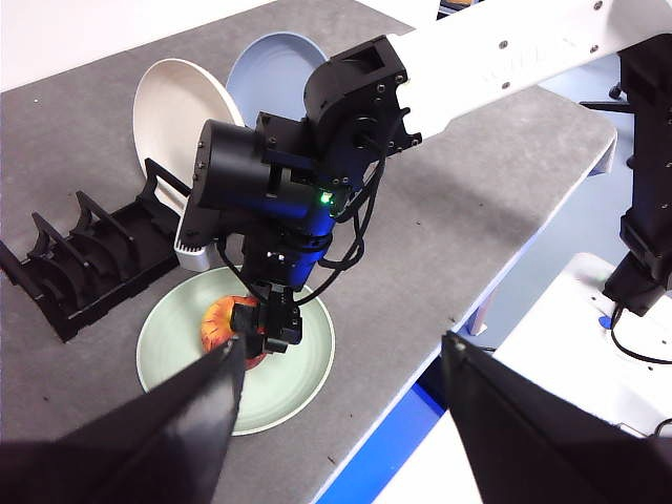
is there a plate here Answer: yes
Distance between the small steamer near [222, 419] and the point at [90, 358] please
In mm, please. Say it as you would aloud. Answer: no small steamer in this image
